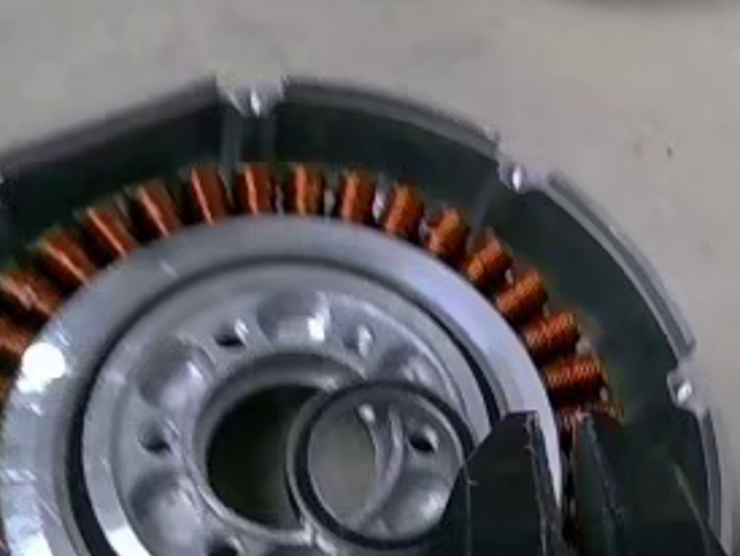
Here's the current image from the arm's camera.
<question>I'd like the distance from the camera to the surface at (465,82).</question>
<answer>14.5 cm</answer>
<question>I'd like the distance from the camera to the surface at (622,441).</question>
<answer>8.3 cm</answer>
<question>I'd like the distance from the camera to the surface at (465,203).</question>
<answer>11.6 cm</answer>
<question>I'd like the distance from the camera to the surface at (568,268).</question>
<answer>11.3 cm</answer>
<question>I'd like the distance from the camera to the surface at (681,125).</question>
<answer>14.6 cm</answer>
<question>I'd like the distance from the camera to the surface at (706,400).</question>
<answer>9.9 cm</answer>
